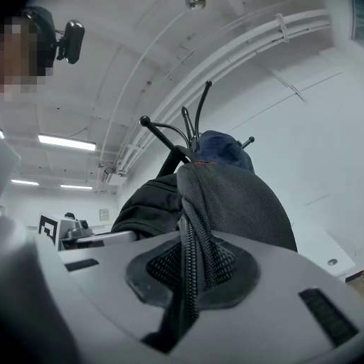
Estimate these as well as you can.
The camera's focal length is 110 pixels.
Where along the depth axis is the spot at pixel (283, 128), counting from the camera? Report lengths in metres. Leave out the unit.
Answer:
0.73
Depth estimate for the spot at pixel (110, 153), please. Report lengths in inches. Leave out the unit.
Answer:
117
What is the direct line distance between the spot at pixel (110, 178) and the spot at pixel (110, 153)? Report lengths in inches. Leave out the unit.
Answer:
34
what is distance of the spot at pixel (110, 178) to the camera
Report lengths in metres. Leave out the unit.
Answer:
3.37
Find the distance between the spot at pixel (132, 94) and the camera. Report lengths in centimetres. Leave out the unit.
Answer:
180
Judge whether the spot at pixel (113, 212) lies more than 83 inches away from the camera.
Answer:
Yes.
